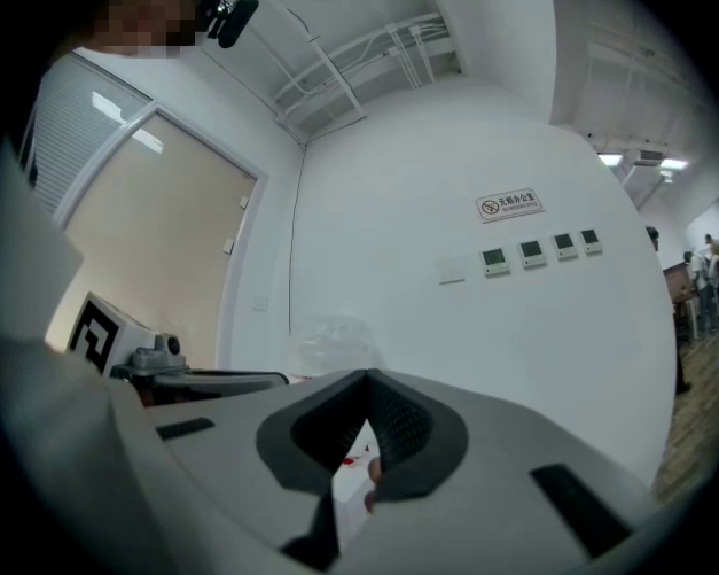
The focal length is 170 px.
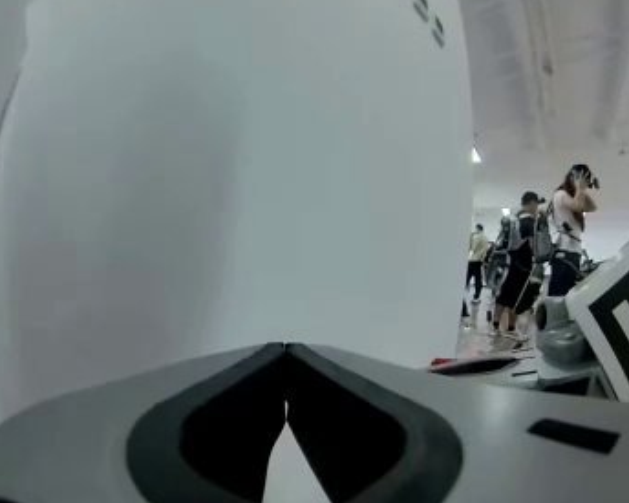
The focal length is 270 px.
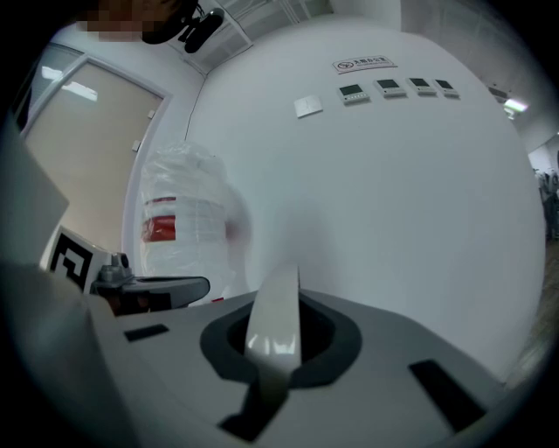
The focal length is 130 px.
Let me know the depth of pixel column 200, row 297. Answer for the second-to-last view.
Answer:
261 mm
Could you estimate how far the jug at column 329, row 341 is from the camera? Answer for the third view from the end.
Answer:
427 mm
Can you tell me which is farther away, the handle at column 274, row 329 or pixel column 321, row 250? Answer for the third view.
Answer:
Pixel column 321, row 250
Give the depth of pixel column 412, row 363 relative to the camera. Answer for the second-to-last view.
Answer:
701 mm
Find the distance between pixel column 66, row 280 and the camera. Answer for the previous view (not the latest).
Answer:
171 mm
